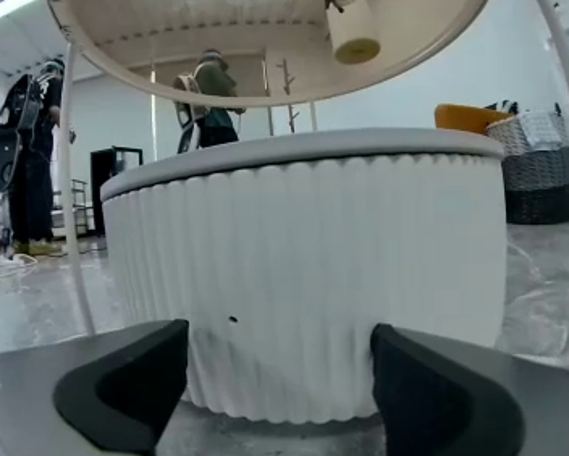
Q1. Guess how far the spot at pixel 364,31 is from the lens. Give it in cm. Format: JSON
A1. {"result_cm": 31.6}

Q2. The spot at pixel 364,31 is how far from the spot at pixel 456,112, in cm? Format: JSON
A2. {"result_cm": 87.8}

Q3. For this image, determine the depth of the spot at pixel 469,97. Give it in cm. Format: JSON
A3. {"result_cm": 129.3}

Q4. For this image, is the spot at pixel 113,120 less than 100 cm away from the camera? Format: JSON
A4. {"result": false}

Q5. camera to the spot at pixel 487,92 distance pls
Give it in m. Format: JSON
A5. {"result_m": 1.148}

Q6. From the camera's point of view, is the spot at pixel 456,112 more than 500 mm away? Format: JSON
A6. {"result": true}

